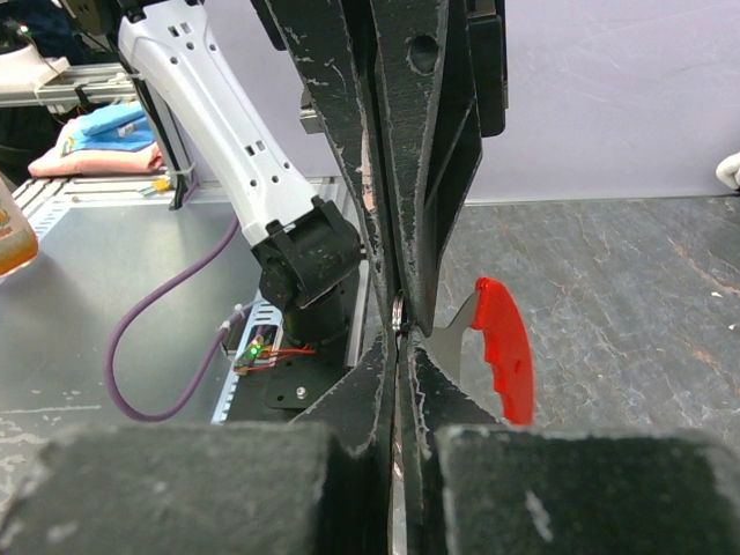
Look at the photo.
Where along the depth axis is pixel (150, 224), counting from the camera, in inches? Reply in plain English.

Its depth is about 28.4 inches.

What's the distance between pixel (94, 80) and pixel (431, 274), in inches? Reply in plain English.

My estimate is 47.9 inches.

Distance from camera to pixel (94, 80) minus distance to pixel (668, 325): what is it, in inches? Reply in plain English.

24.7 inches, approximately.

Pixel (431, 274) further away than pixel (392, 352)? Answer yes or no.

yes

Is pixel (296, 178) or pixel (459, 414) the nearer one? Reply in plain English.

Pixel (459, 414) is closer to the camera.

